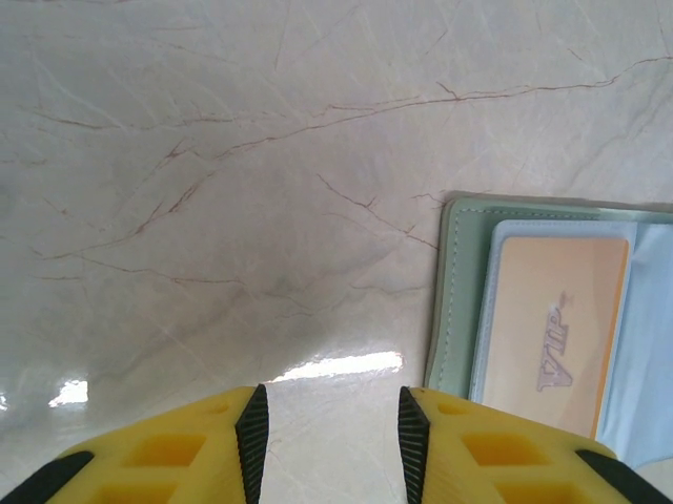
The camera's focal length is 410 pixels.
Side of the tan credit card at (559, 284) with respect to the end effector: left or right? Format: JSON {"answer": "right"}
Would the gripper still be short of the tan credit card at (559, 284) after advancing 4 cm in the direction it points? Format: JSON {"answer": true}
